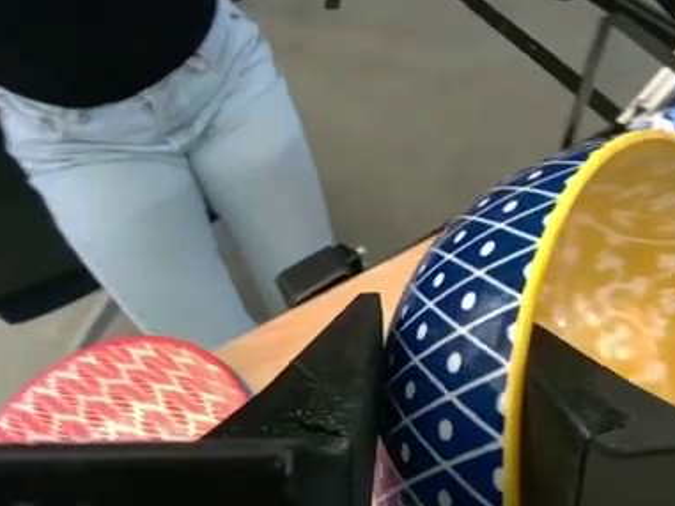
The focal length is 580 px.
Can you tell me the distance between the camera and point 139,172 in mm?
763

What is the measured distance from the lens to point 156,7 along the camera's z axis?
65.6 cm

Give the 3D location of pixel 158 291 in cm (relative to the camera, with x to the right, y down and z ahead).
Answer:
(-23.4, 4.9, 78.7)

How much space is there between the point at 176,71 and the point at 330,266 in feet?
1.47

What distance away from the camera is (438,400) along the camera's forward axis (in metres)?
0.08

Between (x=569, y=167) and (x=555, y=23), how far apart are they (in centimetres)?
198.1

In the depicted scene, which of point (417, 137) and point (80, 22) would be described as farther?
point (417, 137)

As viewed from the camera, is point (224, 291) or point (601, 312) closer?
point (601, 312)

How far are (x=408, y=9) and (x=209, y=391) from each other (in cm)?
190.9

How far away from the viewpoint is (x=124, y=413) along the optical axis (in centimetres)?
25.8

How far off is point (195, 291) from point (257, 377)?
47.1 cm

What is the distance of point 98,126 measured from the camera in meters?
0.72

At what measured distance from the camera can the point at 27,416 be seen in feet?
0.83

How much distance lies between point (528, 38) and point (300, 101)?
0.76m

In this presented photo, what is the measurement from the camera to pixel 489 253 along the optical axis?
0.09 metres

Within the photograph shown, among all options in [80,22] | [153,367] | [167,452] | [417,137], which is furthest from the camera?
[417,137]

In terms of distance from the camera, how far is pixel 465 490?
7.8 centimetres

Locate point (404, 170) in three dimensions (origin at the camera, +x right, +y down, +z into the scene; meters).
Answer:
(0.179, -0.218, 1.510)

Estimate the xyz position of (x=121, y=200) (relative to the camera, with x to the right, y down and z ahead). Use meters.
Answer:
(-0.273, -0.067, 0.759)

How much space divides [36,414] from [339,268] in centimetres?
19.4

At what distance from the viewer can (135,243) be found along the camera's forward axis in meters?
0.77

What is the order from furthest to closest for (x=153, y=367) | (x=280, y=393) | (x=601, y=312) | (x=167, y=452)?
(x=153, y=367), (x=601, y=312), (x=280, y=393), (x=167, y=452)

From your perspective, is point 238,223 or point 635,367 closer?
point 635,367
